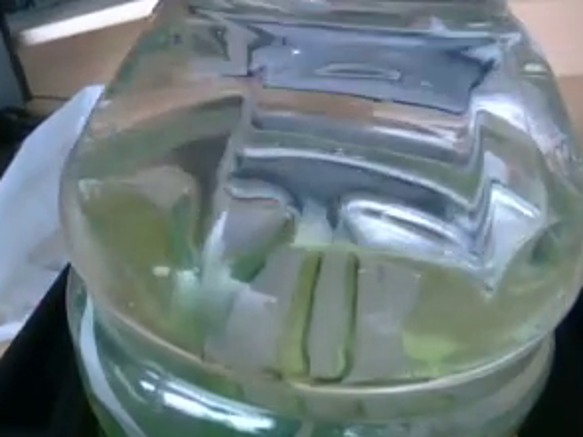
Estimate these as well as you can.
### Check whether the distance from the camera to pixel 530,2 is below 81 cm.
Yes.

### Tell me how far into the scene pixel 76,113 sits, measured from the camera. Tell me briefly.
64.1 cm from the camera.

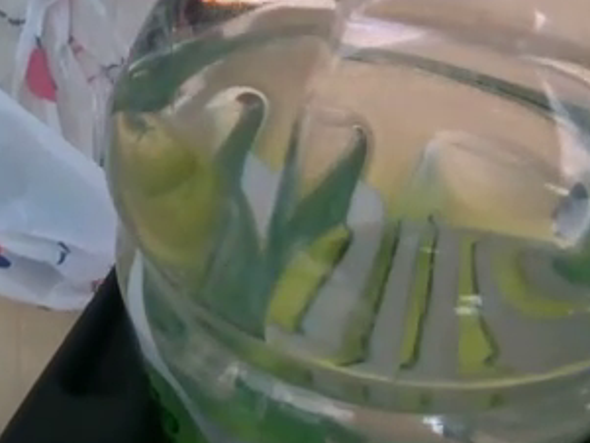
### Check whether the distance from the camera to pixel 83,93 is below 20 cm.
No.

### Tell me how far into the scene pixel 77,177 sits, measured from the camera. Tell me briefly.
22.8 cm from the camera.

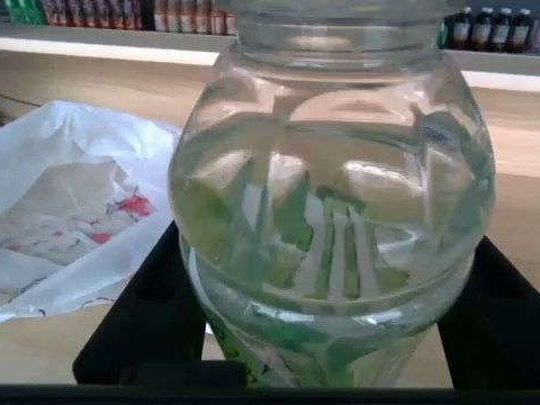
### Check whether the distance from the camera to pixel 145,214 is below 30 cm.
No.

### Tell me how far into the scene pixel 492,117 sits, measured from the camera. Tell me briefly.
52.4 cm from the camera.

